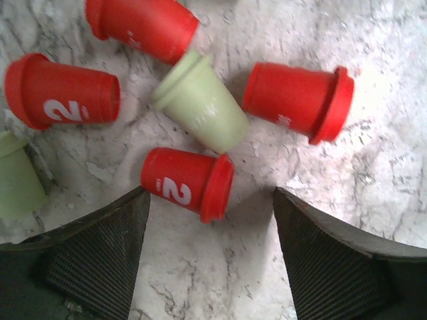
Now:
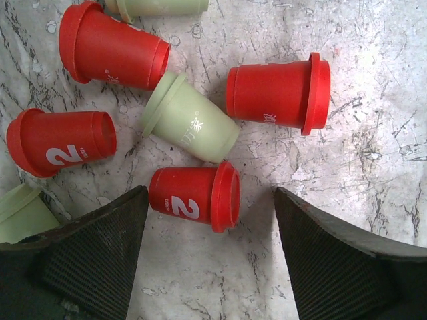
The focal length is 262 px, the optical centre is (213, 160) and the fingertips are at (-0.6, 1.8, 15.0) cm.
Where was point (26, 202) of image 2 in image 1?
[8, 151]
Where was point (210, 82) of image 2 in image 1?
[229, 71]
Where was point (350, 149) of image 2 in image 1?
[348, 168]
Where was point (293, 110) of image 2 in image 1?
[310, 118]
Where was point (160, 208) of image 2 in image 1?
[150, 187]
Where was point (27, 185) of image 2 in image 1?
[12, 133]
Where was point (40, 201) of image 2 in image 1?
[23, 153]
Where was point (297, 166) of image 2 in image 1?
[294, 173]
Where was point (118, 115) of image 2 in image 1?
[127, 82]
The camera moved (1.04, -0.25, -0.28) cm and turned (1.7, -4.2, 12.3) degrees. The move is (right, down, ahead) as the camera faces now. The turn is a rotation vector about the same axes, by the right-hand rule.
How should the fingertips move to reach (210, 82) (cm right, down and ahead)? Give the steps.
Match in image 1: (229, 71)
Lens distortion: small
Without the rotation = (229, 71) rotated by (-1.7, 4.2, -12.3) degrees = (230, 76)
Disparity in x = 230 - 210 = 20 px
Pixels from centre = 230 - 213 = 17 px
Depth = (focal length * move right - pixels from centre * move ahead) / disparity = (262 * 1.04 - 17 * (-0.28)) / 20 = (272.48 - (-4.76)) / 20 = 277.24 / 20 = 13.9 cm
Right of the camera = (x - centre x) * depth / focal length = (210 - 213) * 13.9 / 262 = -0.2 cm
Down from the camera = (y - centre y) * depth / focal length = (82 - 160) * 13.9 / 262 = -4.1 cm
Offset = (right, down, depth) - fingertips = (-0.2, -4.1, 13.9) - (-0.6, 1.8, 15.0) = (0.4, -5.9, -1.1) cm
If I closed now, would that point be between the fingertips? no
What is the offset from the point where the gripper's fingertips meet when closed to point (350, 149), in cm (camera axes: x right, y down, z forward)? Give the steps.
Match in image 1: (348, 168)
Lens distortion: small
Without the rotation = (348, 168) rotated by (-1.7, 4.2, -12.3) degrees = (372, 144)
Disparity in x = 372 - 350 = 22 px
Pixels from centre = 372 - 213 = 159 px
Depth = (focal length * move right - pixels from centre * move ahead) / disparity = (262 * 1.04 - 159 * (-0.28)) / 22 = (272.48 - (-44.52)) / 22 = 317 / 22 = 14.4 cm
Right of the camera = (x - centre x) * depth / focal length = (350 - 213) * 14.4 / 262 = 7.5 cm
Down from the camera = (y - centre y) * depth / focal length = (149 - 160) * 14.4 / 262 = -0.6 cm
Offset = (right, down, depth) - fingertips = (7.5, -0.6, 14.4) - (-0.6, 1.8, 15.0) = (8.1, -2.4, -0.6) cm
If I closed now, would that point be between the fingertips? no
